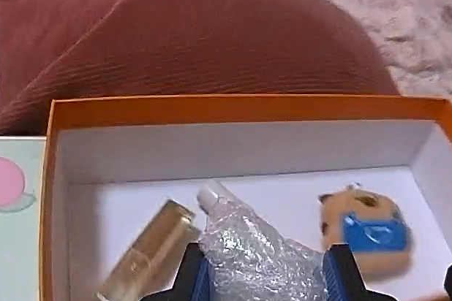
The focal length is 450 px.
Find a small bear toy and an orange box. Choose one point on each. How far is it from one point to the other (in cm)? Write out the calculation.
Small bear toy: pixel (362, 220), depth ≈ 23.9 cm
Orange box: pixel (118, 157), depth ≈ 23.6 cm
Gap in the image plane ≈ 13.6 cm
Depth gap = 23.9 - 23.6 = 0.3 cm
Total distance = √(gap in the image plane² + depth gap²) = √(13.6² + 0.3²) = 13.6 cm
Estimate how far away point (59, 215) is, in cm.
20.2
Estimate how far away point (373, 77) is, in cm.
33.7
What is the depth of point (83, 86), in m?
0.270
